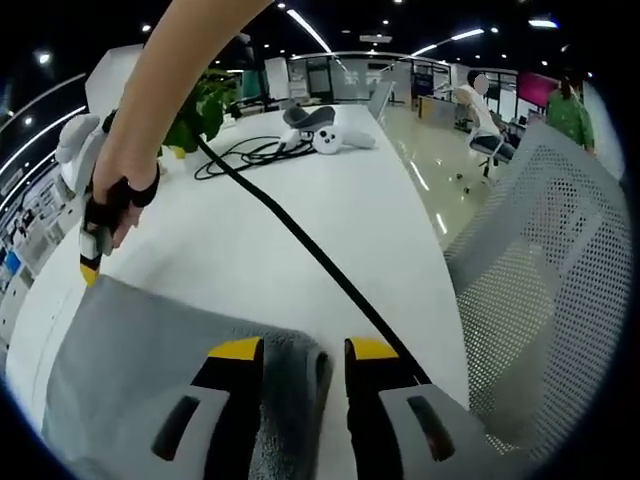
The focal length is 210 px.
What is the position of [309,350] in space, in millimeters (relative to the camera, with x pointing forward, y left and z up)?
(127, 2, -70)

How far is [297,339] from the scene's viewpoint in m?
0.133

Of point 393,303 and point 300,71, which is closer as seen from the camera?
point 393,303

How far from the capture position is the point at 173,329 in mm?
151

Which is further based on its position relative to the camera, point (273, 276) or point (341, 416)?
point (273, 276)

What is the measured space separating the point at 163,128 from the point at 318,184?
24.0 centimetres

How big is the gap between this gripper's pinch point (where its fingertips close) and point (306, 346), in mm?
19

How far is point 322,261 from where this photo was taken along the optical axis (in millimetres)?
192

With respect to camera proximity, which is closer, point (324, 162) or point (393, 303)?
point (393, 303)

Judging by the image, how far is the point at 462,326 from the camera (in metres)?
0.137

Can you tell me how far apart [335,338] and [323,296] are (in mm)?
39

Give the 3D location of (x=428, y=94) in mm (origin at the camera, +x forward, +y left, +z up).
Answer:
(4296, -3366, 4293)

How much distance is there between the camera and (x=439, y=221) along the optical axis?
150.7 centimetres

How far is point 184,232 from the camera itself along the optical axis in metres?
0.266

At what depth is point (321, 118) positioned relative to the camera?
0.526 m

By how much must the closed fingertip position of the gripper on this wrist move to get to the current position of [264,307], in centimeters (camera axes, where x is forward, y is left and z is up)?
(4.3, 3.7, -0.3)

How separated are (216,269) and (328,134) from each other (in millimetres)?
359

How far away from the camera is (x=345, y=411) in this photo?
0.330 feet

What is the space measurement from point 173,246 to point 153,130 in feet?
0.575

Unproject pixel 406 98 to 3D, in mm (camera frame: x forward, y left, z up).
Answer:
(4612, -2725, 4169)

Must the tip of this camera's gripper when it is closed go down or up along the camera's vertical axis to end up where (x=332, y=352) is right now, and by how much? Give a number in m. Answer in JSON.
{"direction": "down", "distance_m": 0.026}

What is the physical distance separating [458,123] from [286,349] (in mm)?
6066

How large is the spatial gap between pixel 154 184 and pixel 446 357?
29.8 centimetres

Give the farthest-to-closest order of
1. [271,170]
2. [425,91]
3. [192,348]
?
[425,91] → [271,170] → [192,348]

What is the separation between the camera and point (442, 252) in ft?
0.649

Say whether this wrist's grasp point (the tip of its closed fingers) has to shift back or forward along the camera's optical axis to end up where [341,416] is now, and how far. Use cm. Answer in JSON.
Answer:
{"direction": "back", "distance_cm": 2.6}

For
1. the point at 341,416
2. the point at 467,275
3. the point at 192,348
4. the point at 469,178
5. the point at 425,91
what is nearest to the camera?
the point at 341,416
